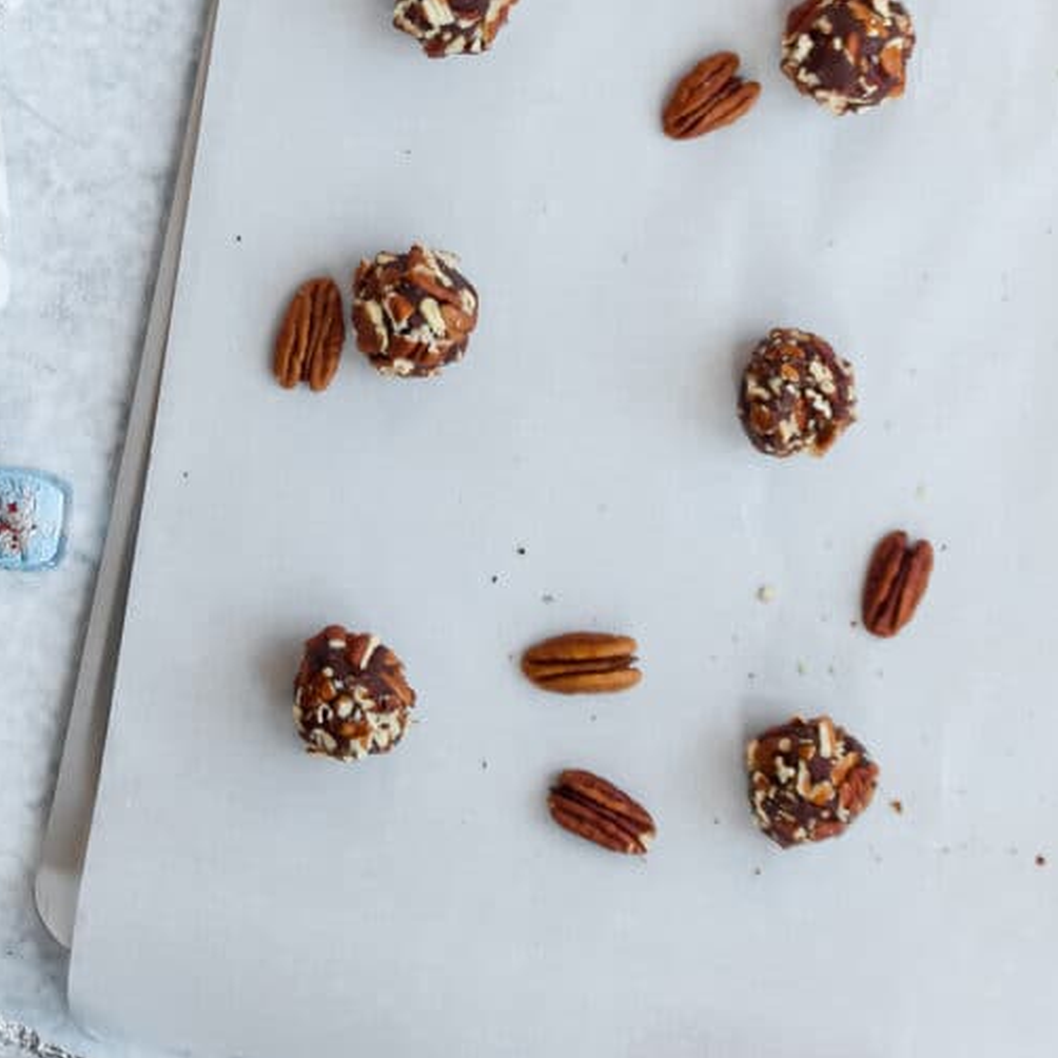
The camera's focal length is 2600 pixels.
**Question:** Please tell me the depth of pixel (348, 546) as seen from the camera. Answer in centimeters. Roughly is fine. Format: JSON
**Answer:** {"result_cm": 67}

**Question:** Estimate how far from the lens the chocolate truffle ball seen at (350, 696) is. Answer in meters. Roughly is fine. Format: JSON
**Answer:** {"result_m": 0.64}

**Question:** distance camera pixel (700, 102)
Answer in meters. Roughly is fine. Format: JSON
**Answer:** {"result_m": 0.66}

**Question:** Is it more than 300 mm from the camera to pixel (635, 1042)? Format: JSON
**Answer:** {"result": true}

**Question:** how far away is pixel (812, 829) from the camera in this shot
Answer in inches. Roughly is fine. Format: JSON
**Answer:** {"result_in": 26}

